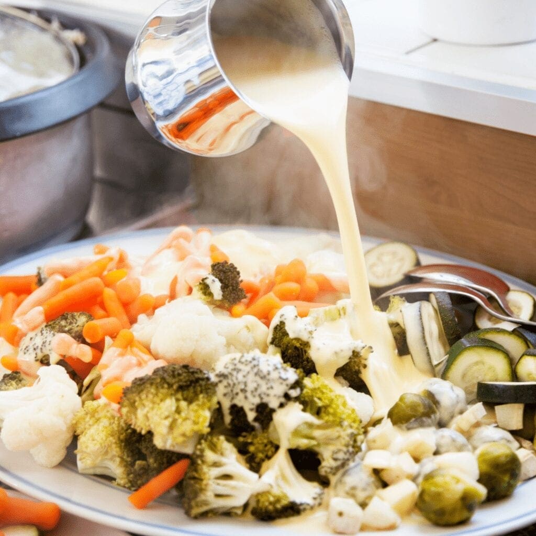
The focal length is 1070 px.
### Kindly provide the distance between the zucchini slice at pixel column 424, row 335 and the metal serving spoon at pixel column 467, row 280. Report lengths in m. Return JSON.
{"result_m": 0.067}

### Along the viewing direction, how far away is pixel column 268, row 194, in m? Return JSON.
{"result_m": 0.769}

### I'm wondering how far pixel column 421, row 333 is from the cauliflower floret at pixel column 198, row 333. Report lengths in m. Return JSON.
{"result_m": 0.114}

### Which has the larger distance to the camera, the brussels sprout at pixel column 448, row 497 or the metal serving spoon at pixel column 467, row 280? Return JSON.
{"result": "metal serving spoon"}

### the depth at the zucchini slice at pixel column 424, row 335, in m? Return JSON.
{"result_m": 0.544}

